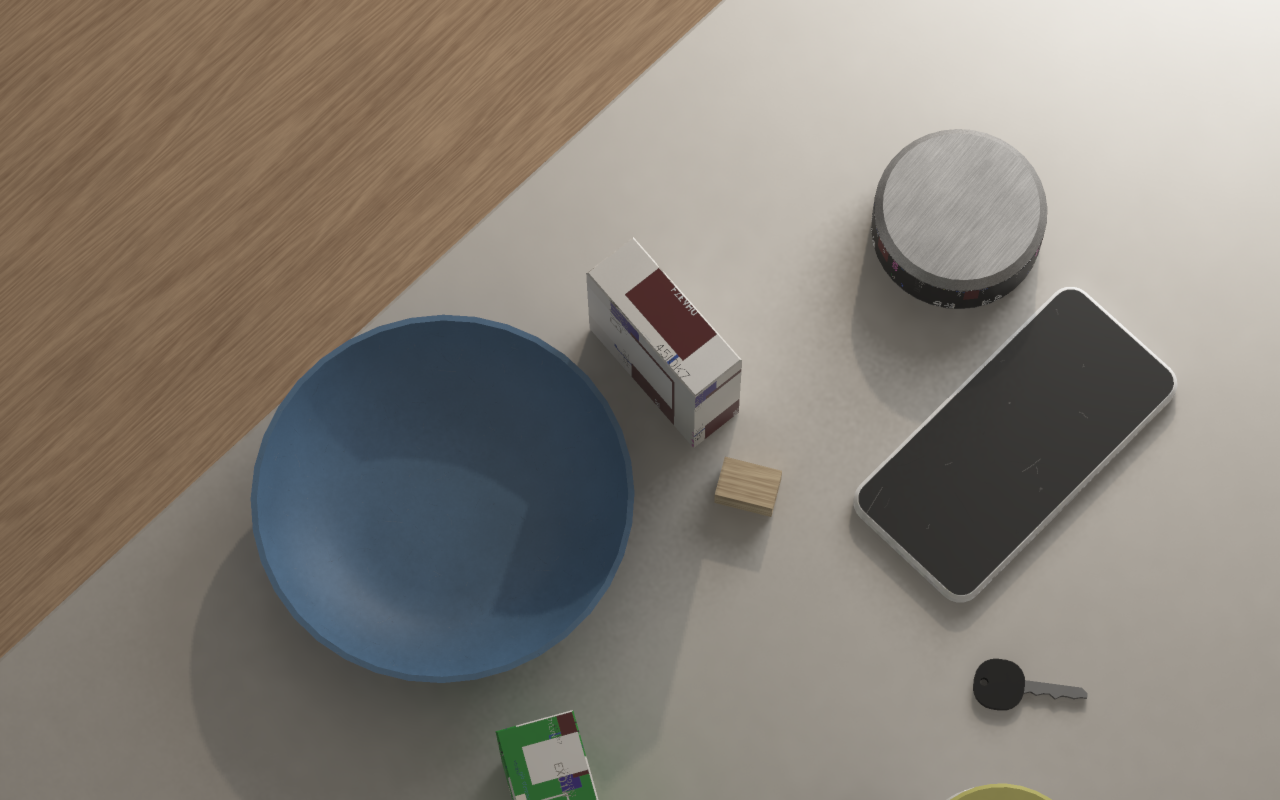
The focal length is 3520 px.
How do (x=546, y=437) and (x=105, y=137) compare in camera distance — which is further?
(x=105, y=137)

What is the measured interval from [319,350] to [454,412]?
74.2cm

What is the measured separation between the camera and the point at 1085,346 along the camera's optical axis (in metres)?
1.73

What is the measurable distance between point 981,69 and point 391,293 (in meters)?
0.77

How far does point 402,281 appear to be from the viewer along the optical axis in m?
2.47

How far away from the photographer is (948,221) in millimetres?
1720

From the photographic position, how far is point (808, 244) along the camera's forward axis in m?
1.75

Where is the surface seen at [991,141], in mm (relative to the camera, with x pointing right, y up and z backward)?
(173, 127, -1733)

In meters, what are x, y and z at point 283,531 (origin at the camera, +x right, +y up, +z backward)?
(-0.171, -0.063, -1.686)

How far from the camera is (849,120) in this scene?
1775 mm

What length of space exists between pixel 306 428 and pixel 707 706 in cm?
23.6

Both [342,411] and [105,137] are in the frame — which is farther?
[105,137]

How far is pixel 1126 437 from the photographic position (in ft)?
5.62

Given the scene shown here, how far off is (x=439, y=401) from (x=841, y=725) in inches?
9.92

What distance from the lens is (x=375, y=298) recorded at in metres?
2.46

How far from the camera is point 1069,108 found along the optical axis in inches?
69.91

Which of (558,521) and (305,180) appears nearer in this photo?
(558,521)
